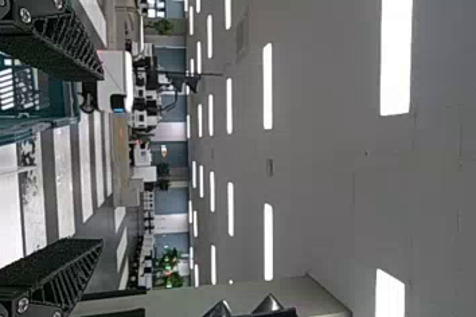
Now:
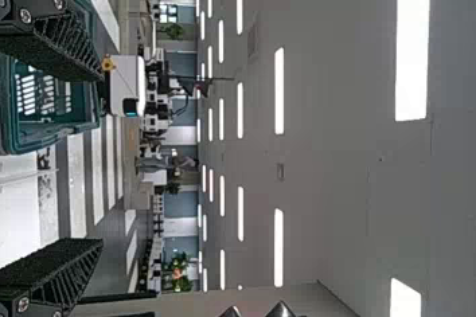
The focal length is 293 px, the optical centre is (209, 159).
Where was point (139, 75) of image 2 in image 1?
[126, 71]
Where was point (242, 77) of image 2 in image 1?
[231, 72]
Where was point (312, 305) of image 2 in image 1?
[301, 297]
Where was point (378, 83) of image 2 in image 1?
[364, 79]
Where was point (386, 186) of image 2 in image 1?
[372, 179]
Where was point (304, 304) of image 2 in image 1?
[293, 296]
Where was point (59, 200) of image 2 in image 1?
[46, 198]
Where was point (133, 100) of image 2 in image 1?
[121, 95]
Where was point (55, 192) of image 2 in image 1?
[42, 190]
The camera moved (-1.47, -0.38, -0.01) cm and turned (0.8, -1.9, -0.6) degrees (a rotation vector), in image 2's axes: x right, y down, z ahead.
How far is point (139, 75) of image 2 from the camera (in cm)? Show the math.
Same point in image 1: (126, 71)
Lens distortion: small
Without the rotation = (126, 71) rotated by (-0.8, 1.9, 0.6) degrees = (138, 75)
Disparity in x = 138 - 139 = -1 px, too small to triangulate
Depth ≈ 361.7 cm
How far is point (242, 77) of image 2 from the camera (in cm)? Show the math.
Same point in image 1: (231, 72)
Lens distortion: small
Without the rotation = (231, 72) rotated by (-0.8, 1.9, 0.6) degrees = (242, 76)
Disparity in y = 76 - 77 = -1 px, too small to triangulate
Depth ≈ 648.1 cm
